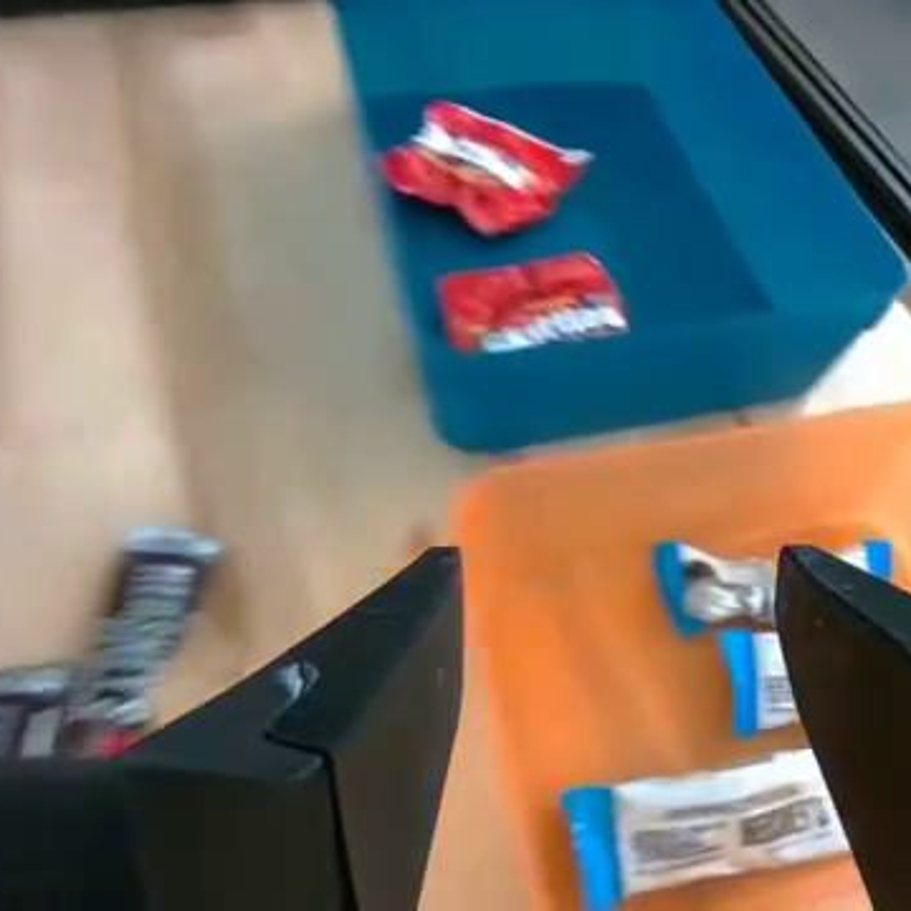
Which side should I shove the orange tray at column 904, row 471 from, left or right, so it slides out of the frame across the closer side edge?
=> left
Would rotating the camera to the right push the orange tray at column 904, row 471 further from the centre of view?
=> no
